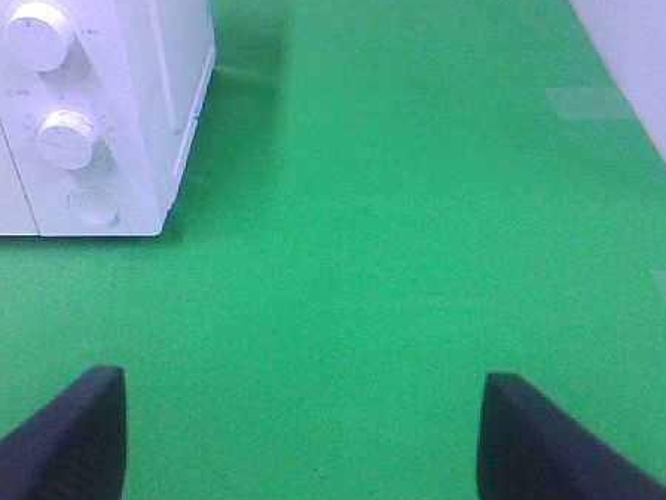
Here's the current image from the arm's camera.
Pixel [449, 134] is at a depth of 26.0 inches.
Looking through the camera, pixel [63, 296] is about 20.5 inches away.
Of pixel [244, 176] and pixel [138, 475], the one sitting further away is pixel [244, 176].
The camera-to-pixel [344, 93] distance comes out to 28.2 inches.
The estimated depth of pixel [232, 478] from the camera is 16.4 inches.
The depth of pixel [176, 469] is 16.5 inches.
